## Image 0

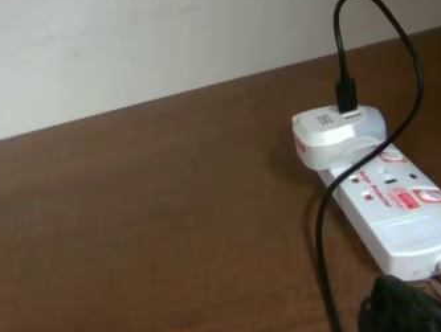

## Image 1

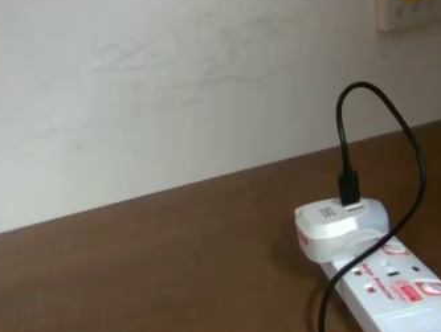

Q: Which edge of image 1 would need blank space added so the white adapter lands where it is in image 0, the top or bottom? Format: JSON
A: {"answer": "bottom"}
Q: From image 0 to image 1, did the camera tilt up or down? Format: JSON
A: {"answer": "up"}
